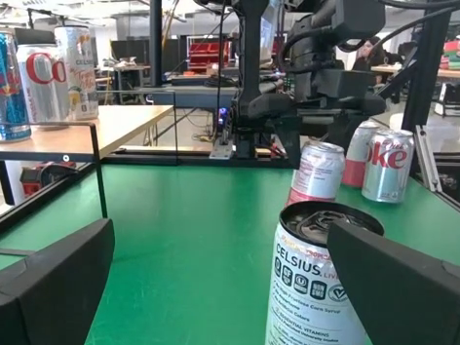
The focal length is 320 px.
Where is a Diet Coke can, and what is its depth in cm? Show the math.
Position in the image: (391, 144)
Edges: (383, 201), (393, 130)
Size in the image = √((393 − 383)² + (201 − 130)²) = 72 px
True size ≈ 12.0 cm
Distance = focal length × true size ÷ size in the image = 320 × 12.0 ÷ 72 = 53.3 cm
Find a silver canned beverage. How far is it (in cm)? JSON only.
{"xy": [72, 37], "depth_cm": 48.2}
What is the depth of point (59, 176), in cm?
66.3
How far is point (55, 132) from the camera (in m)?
0.453
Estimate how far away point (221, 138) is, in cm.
84.5
